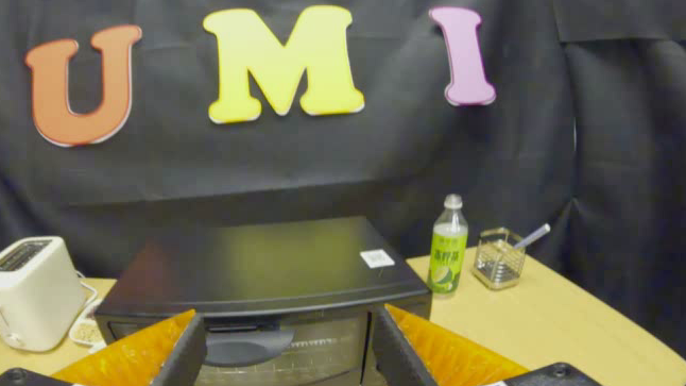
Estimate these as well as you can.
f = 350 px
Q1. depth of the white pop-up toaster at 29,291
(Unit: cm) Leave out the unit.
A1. 32.0

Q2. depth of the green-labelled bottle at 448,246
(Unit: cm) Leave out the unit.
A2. 53.5

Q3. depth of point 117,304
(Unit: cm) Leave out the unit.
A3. 24.9

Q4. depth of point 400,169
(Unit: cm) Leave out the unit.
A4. 78.1

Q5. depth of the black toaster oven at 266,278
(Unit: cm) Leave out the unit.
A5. 32.0

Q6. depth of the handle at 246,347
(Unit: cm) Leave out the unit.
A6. 24.8

